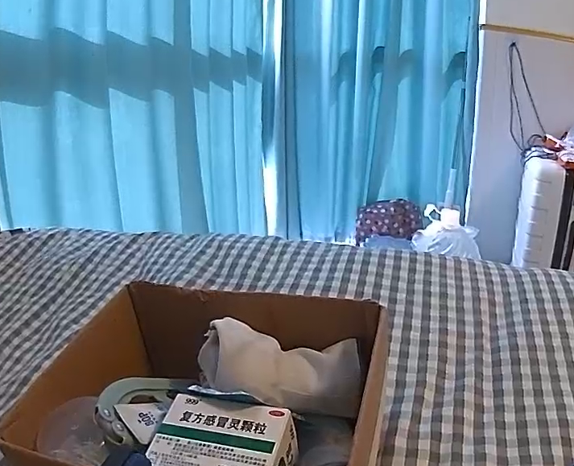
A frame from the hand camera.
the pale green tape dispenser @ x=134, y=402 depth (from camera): 30 cm
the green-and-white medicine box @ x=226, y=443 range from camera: 26 cm
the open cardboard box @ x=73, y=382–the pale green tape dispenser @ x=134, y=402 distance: 6 cm
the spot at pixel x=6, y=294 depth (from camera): 60 cm
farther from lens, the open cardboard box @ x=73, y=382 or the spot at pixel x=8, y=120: the spot at pixel x=8, y=120
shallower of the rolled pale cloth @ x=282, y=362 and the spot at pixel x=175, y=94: the rolled pale cloth @ x=282, y=362
